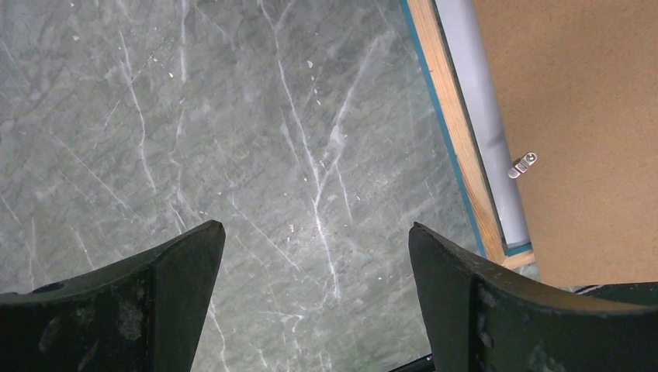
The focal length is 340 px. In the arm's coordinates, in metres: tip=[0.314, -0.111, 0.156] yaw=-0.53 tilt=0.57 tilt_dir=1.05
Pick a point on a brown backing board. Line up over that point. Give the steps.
Brown backing board: at (572, 49)
Where the gripper would land: (322, 155)
Gap right in the image ≈ 0.160 m
Gap up in the image ≈ 0.083 m
Image right, in the arm's axes = (cos(yaw), sin(yaw)) = (cos(-0.53), sin(-0.53)) = (0.863, -0.506)
Image up, in the arm's axes = (-sin(yaw), cos(yaw)) = (0.506, 0.863)
Move = gap right × image right + gap up × image up = 0.160 × (0.863, -0.506) + 0.083 × (0.506, 0.863) = (0.180, -0.009) m
New position = tip + move = (0.314, -0.111) + (0.180, -0.009) = (0.494, -0.120) m
Length of the move = √(0.180² + (-0.009)²) = 0.180 m
Lined up to begin with (within 0.02 m)? 0.180 ≥ 0.02, so no
